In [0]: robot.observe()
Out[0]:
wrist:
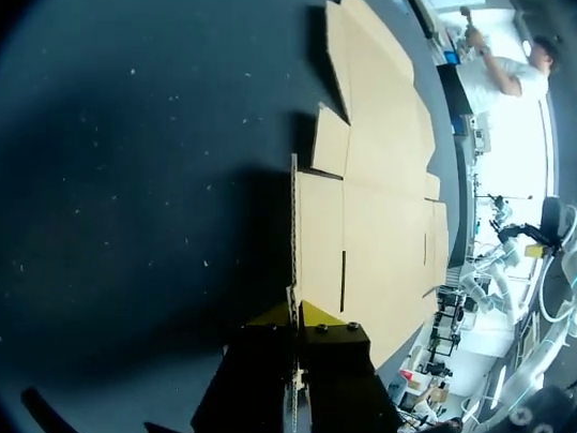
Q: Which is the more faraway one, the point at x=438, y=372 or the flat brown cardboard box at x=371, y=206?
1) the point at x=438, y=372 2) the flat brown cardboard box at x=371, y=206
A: 1
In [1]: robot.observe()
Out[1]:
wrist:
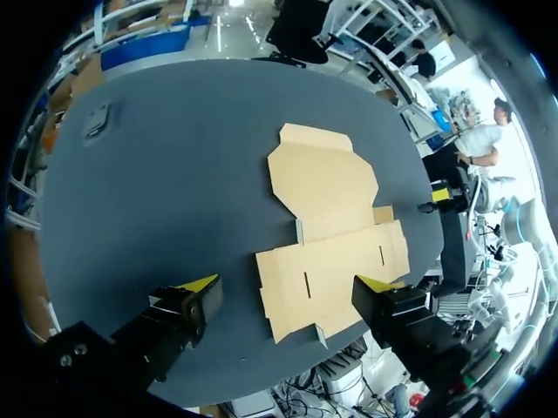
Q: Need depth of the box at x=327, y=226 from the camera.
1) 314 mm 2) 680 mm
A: 1
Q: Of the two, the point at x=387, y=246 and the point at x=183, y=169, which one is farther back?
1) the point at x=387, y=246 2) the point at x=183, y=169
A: 1
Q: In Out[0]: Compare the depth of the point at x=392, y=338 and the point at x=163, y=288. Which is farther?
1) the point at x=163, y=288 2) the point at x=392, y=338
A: 2
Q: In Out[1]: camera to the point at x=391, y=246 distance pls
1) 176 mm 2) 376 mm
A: 2
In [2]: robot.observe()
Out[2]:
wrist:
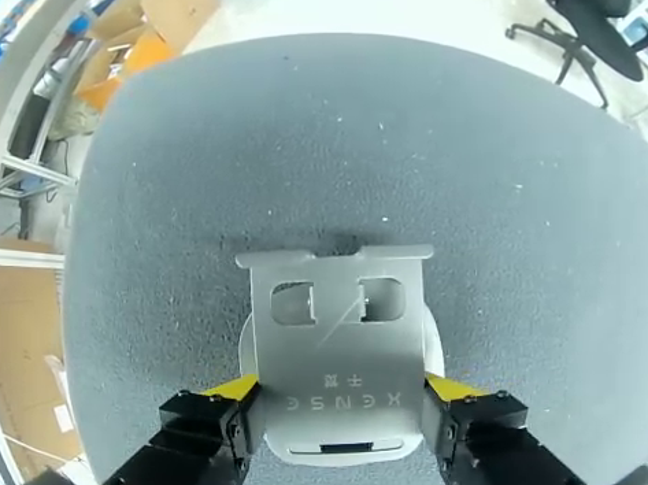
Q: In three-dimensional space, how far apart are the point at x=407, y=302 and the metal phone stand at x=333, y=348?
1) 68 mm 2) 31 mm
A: 2
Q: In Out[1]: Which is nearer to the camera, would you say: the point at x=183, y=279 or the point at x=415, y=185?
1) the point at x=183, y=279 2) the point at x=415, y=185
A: 1
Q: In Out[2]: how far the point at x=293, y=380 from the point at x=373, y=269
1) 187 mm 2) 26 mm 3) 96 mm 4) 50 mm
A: 4
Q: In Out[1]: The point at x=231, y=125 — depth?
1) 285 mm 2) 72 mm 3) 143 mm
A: 1
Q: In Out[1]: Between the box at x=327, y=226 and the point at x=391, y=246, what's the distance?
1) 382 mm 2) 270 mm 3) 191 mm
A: 3
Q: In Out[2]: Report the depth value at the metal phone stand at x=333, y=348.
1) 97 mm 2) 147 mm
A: 1
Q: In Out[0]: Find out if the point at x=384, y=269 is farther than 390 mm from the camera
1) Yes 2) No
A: 2
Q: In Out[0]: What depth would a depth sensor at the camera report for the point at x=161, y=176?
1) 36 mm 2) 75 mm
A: 2
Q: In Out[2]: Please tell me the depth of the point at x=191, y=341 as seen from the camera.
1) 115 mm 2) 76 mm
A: 1
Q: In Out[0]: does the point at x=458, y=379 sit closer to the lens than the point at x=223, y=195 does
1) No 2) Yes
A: 1
